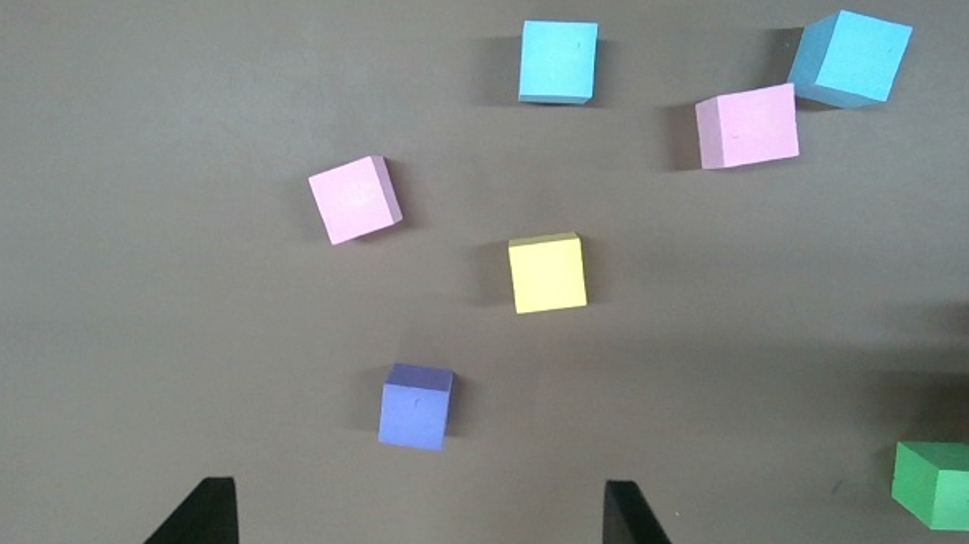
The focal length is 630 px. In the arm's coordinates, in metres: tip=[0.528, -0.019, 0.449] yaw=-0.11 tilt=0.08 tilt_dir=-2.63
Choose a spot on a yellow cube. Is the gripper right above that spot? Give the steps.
Yellow cube: pixel (548, 280)
Going straight down, the gripper lands at: (479, 280)
Offset right in the picture ≈ 0.063 m
Offset up in the picture ≈ 0.008 m
Picture right, in the arm's axes = (cos(yaw), sin(yaw)) = (cos(-0.11), sin(-0.11)) = (0.994, -0.110)
Picture up, in the arm's axes = (-sin(yaw), cos(yaw)) = (0.110, 0.994)
Move = offset right × picture right + offset up × picture up = 0.063 × (0.994, -0.110) + 0.008 × (0.110, 0.994) = (0.064, 0.001) m
Target = tip + move = (0.528, -0.019) + (0.064, 0.001) = (0.592, -0.018) m
Distance to move = √(0.064² + 0.001²) = 0.064 m
Lined up (within 0.02 m)? 0.064 ≥ 0.02, so no
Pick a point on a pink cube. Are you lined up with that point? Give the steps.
Pink cube: pixel (354, 197)
Going straight down, the gripper lands at: (479, 280)
Offset right in the picture ≈ -0.106 m
Offset up in the picture ≈ 0.085 m
Picture right, in the arm's axes = (cos(yaw), sin(yaw)) = (cos(-0.11), sin(-0.11)) = (0.994, -0.110)
Picture up, in the arm's axes = (-sin(yaw), cos(yaw)) = (0.110, 0.994)
Move = offset right × picture right + offset up × picture up = -0.106 × (0.994, -0.110) + 0.085 × (0.110, 0.994) = (-0.096, 0.096) m
Target = tip + move = (0.528, -0.019) + (-0.096, 0.096) = (0.432, 0.077) m
Distance to move = √((-0.096)² + 0.096²) = 0.136 m
Lined up (within 0.02 m)? 0.136 ≥ 0.02, so no
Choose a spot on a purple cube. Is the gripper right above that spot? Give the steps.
Purple cube: pixel (416, 393)
Going straight down, the gripper lands at: (479, 280)
Offset right in the picture ≈ -0.059 m
Offset up in the picture ≈ -0.096 m
Picture right, in the arm's axes = (cos(yaw), sin(yaw)) = (cos(-0.11), sin(-0.11)) = (0.994, -0.110)
Picture up, in the arm's axes = (-sin(yaw), cos(yaw)) = (0.110, 0.994)
Move = offset right × picture right + offset up × picture up = -0.059 × (0.994, -0.110) + (-0.096) × (0.110, 0.994) = (-0.069, -0.089) m
Target = tip + move = (0.528, -0.019) + (-0.069, -0.089) = (0.459, -0.108) m
Distance to move = √((-0.069)² + (-0.089)²) = 0.113 m
Lined up (within 0.02 m)? 0.113 ≥ 0.02, so no
